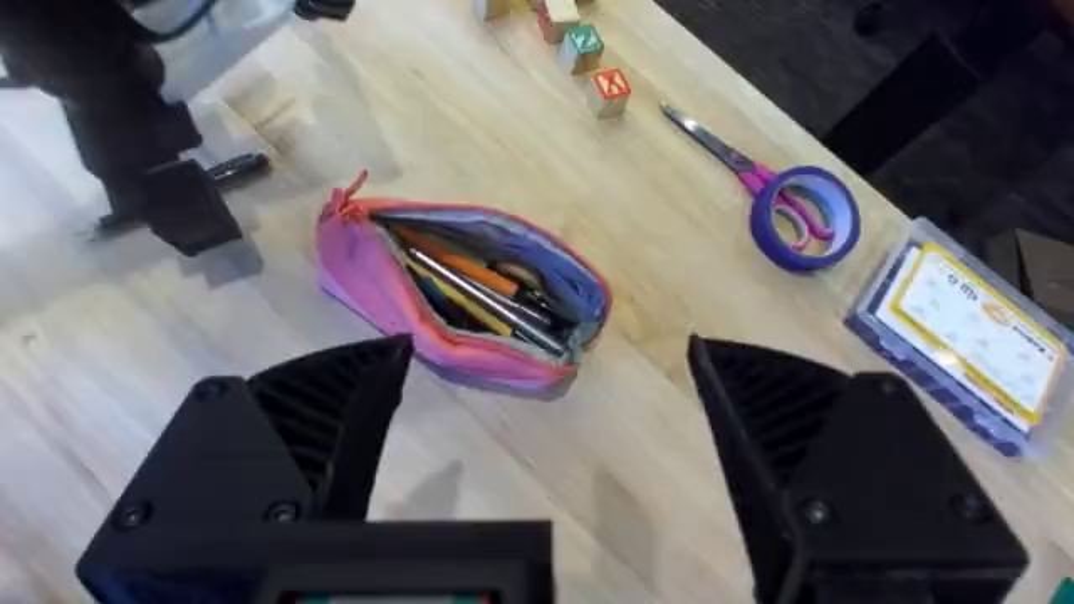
Operator: depth of the pink bag
[m]
Robot: 0.440
Operator: I need the width of the block located at <609, 86>. [m]
Robot: 0.039
Operator: What is the distance between the pink bag located at <363, 274> and the block located at <609, 86>, measured point to point in m?
Robot: 0.291
Operator: How far from the camera would you say the block located at <609, 86> is in m?
Robot: 0.570
